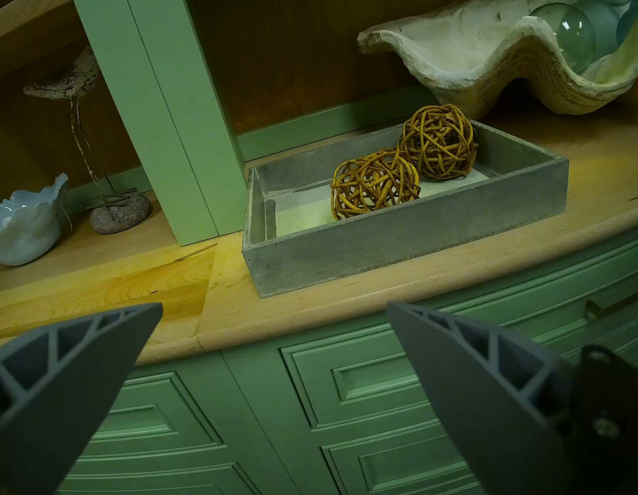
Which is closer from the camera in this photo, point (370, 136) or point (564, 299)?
point (564, 299)

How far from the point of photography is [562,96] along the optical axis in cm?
36.6

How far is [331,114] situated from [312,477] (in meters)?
0.568

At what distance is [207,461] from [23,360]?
40.0 centimetres

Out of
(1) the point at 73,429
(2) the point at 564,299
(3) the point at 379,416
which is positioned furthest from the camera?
(3) the point at 379,416

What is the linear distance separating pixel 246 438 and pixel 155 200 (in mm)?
405

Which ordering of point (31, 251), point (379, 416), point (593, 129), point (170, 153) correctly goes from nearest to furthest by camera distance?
point (170, 153) < point (379, 416) < point (593, 129) < point (31, 251)

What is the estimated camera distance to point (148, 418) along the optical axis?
1.125 feet

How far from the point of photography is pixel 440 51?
0.487 m

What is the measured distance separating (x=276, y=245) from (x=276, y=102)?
17.07 inches

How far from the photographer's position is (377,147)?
444mm

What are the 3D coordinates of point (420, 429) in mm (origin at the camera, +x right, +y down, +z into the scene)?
(119, 208, 402)

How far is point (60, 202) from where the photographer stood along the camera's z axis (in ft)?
1.566

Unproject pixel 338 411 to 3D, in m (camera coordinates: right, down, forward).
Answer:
(0.022, 0.167, 0.357)

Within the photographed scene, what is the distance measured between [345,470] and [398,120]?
559 millimetres

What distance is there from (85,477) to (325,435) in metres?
0.345

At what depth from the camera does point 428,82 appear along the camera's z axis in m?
0.400

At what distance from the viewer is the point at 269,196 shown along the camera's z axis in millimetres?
457

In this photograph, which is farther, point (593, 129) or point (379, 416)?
point (593, 129)

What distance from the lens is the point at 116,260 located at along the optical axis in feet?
1.362

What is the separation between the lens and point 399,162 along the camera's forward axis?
0.305 metres

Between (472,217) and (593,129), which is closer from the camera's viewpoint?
(472,217)

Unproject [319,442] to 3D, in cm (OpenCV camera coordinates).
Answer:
(0.3, 21.8, 38.4)
